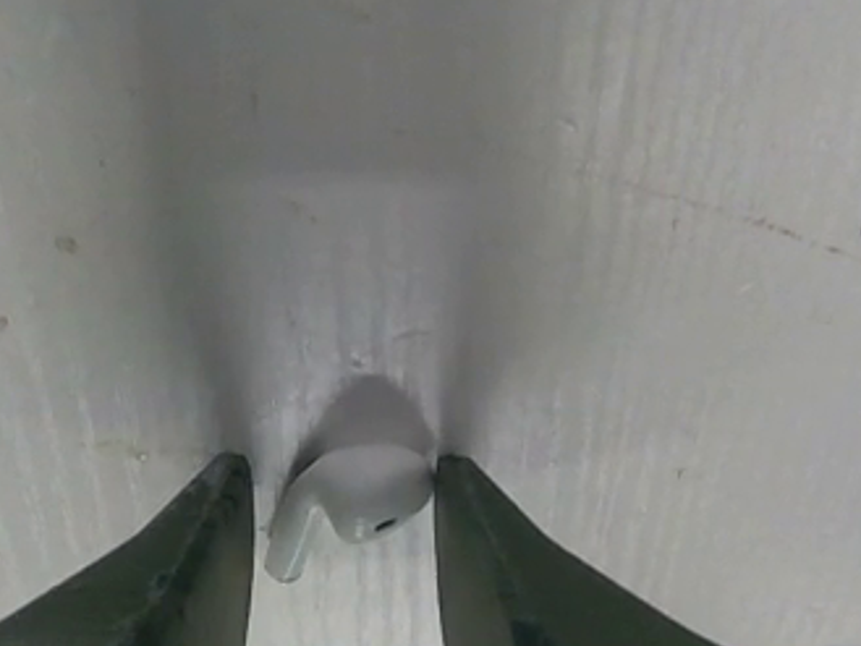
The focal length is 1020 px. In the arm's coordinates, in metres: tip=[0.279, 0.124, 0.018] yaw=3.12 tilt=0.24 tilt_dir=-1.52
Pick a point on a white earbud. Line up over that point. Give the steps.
White earbud: pixel (365, 487)
Spot straight below the gripper: (344, 473)
Error right in the image: about 0.003 m
Error up in the image: about -0.002 m
Image right, in the arm's axes = (cos(yaw), sin(yaw)) = (cos(3.12), sin(3.12)) = (-1.000, 0.022)
Image up, in the arm's axes = (-sin(yaw), cos(yaw)) = (-0.022, -1.000)
Move = error right * image right + error up * image up = 0.003 * (-1.000, 0.022) + (-0.002) * (-0.022, -1.000) = (-0.003, 0.002) m
Target = tip + move = (0.279, 0.124) + (-0.003, 0.002) = (0.276, 0.126) m
Distance to move = sqrt((-0.003)^2 + 0.002^2) = 0.004 m
Lined up before moving (within 0.02 m)? 0.004 < 0.02, so yes
